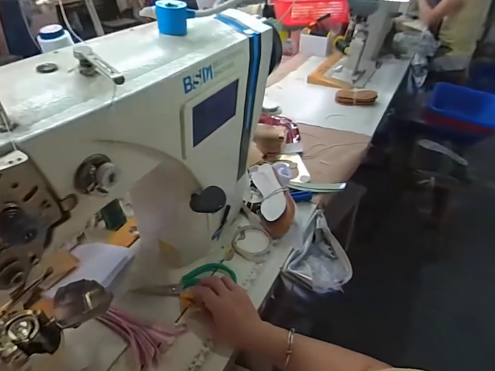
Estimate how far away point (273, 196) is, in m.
0.719
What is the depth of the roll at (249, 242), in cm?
66.6
